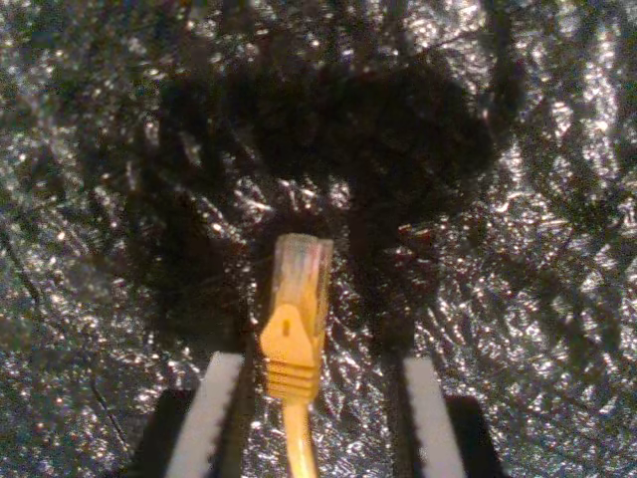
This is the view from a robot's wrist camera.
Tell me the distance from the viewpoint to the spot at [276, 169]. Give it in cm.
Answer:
12.5 centimetres
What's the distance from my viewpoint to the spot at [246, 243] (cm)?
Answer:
13.2 centimetres
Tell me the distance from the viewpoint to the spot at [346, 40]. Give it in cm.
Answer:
11.6 centimetres
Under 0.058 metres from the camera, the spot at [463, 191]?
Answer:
No
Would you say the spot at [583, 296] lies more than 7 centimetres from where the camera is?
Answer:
Yes
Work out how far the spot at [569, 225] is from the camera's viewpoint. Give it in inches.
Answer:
5.5 inches
